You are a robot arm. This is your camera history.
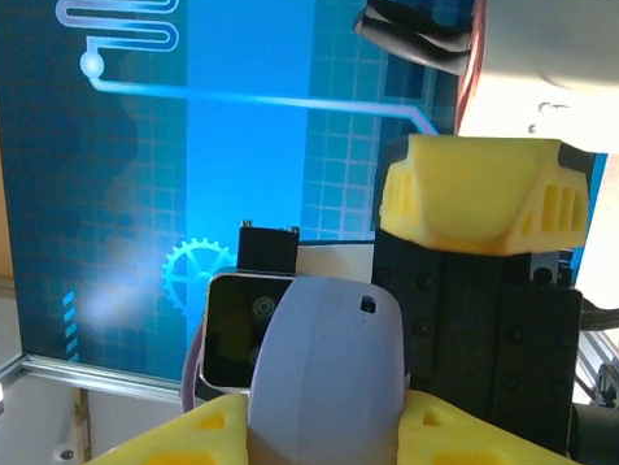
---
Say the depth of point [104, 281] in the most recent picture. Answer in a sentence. Point [104, 281] in the most recent picture has a depth from the camera of 90.8 cm.
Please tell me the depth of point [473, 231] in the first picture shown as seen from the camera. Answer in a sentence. From the lens, point [473, 231] in the first picture shown is about 11.5 cm away.
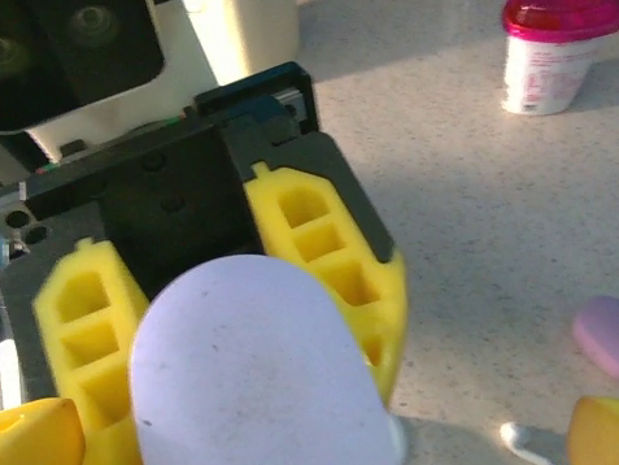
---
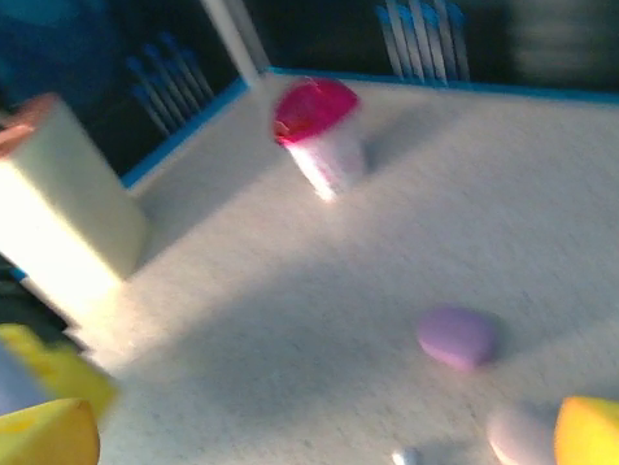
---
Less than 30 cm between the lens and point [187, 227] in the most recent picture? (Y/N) N
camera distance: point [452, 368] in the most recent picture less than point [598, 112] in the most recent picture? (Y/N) Y
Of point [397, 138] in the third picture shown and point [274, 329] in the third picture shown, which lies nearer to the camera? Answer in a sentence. Checking point [397, 138] in the third picture shown against point [274, 329] in the third picture shown, the one with less depth is point [274, 329] in the third picture shown.
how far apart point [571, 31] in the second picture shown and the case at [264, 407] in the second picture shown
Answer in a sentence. The distance separating point [571, 31] in the second picture shown and the case at [264, 407] in the second picture shown is roughly 43.5 cm.
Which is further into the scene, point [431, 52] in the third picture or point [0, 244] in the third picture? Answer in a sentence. Between point [0, 244] in the third picture and point [431, 52] in the third picture, the one that lies farther from the camera is point [431, 52] in the third picture.
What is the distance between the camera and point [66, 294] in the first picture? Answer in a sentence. Along the camera's viewing axis, point [66, 294] in the first picture is 93.3 cm out.
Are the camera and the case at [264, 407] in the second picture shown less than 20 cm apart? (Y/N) Y
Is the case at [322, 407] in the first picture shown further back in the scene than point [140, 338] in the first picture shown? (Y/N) N
